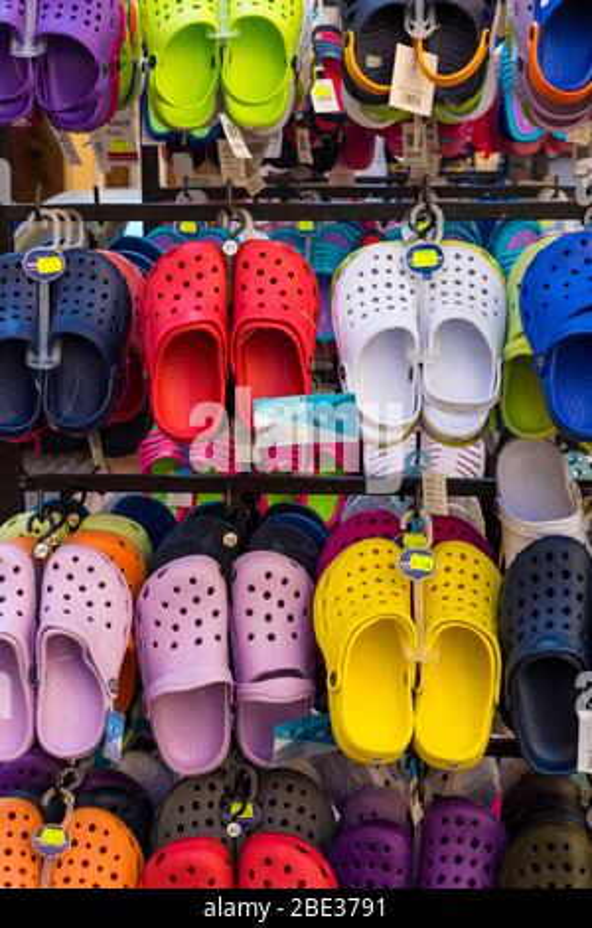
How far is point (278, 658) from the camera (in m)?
1.746
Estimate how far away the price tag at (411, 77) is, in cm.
170.8
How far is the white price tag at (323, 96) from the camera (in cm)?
223.4
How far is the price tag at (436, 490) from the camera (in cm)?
170.6
